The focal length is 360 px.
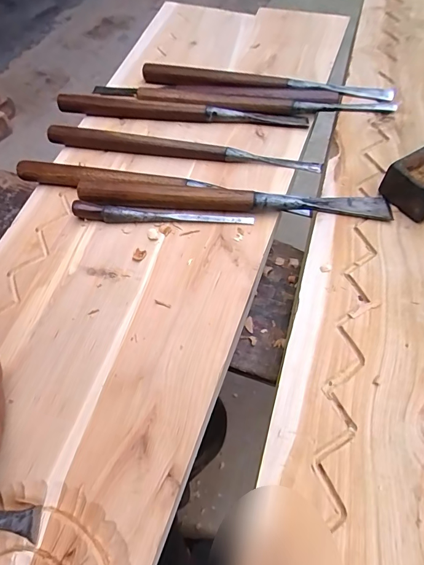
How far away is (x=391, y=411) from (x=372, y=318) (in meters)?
0.061

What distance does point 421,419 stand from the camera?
20.6 cm

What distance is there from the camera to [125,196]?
30.1 cm

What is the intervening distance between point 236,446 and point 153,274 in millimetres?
612

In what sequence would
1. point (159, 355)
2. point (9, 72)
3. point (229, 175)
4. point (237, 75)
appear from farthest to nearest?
point (9, 72) → point (237, 75) → point (229, 175) → point (159, 355)

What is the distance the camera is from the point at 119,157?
352mm

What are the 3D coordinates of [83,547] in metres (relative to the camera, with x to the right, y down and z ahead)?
(-0.066, 0.136, 0.179)

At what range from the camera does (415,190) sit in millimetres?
271

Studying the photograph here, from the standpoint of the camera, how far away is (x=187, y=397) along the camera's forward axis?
221 mm

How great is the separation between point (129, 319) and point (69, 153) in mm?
202

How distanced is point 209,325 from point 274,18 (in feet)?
1.549

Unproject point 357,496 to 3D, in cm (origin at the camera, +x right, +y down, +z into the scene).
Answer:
(7.6, 11.2, 18.6)

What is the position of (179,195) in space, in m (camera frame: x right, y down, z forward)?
(-0.027, -0.069, 0.293)

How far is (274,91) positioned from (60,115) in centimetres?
127.9

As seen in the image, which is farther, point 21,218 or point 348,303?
point 21,218

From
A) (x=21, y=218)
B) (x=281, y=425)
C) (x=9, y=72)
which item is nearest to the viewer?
(x=281, y=425)

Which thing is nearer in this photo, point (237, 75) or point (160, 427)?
point (160, 427)

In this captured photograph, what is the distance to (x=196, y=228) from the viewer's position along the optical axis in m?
0.296

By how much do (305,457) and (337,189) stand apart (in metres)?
0.212

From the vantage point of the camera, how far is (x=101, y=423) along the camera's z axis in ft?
0.701

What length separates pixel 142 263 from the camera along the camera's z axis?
279 millimetres

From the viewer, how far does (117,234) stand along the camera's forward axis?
29.6 centimetres

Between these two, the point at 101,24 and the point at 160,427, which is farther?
the point at 101,24
